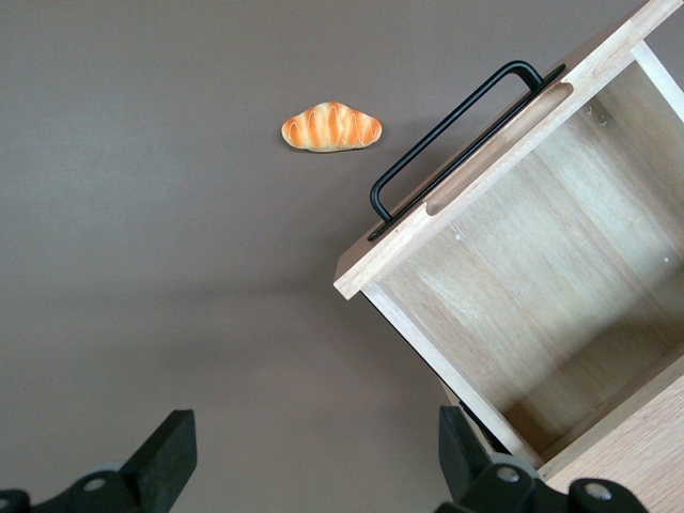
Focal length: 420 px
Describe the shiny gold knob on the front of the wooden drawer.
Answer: The drawer has no gold knob; it has a black bar handle instead.
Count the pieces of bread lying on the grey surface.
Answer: Just one
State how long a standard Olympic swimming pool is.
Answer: A standard Olympic swimming pool is 50 metres long.
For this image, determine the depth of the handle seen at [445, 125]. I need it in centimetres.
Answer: 32.5
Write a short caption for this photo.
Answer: Open wooden drawer near a small pastry
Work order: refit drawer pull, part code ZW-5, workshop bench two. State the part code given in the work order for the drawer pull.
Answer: The part code for the drawer pull is ZW-5.
